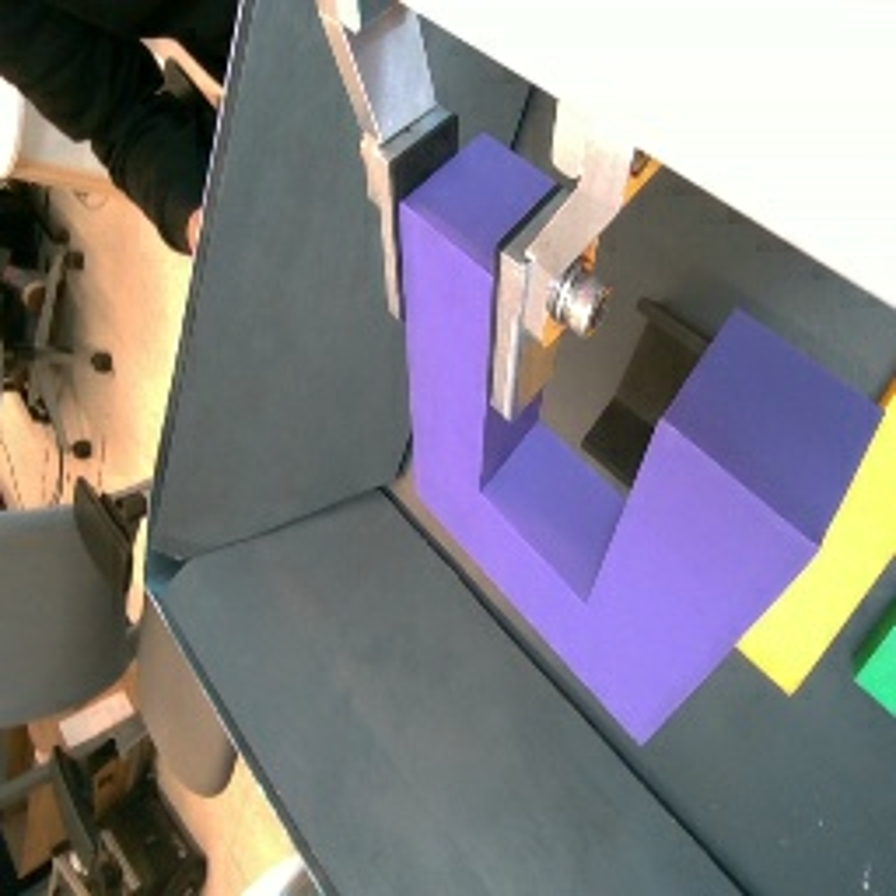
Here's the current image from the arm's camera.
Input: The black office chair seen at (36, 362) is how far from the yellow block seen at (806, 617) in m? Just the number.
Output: 2.644
